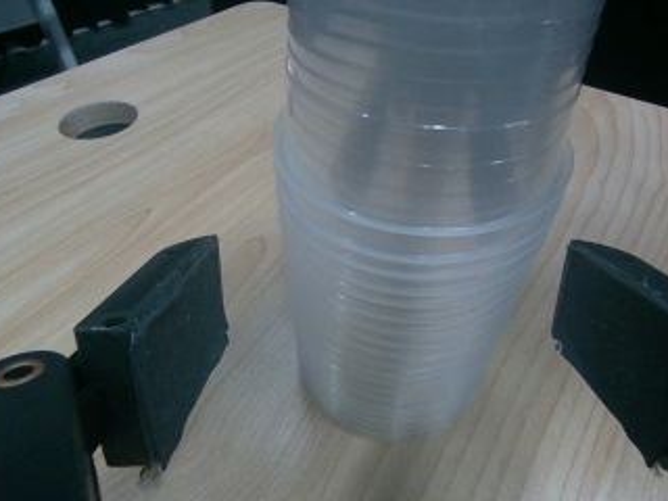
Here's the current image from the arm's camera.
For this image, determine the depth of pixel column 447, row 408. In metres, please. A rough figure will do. 0.14 m
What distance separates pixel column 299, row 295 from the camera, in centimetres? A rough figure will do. 12 cm
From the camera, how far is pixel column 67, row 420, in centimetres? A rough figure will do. 5 cm
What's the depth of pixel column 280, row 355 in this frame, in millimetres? 180 mm
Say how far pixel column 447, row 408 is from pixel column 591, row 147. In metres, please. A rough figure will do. 0.23 m
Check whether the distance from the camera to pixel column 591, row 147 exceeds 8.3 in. yes
